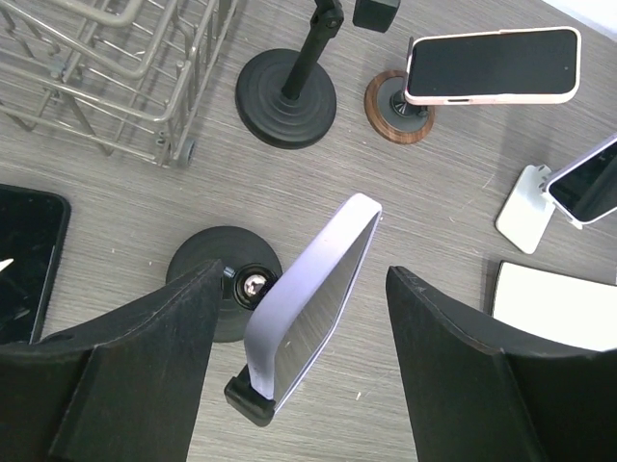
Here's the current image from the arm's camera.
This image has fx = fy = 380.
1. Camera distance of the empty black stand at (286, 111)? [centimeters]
Approx. 39.7cm.
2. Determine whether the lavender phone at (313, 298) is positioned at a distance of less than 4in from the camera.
No.
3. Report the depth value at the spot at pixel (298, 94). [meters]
Approx. 0.395m.
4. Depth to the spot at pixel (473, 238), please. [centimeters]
Approx. 46.6cm.
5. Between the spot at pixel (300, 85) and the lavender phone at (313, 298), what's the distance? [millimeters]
Approx. 300mm.
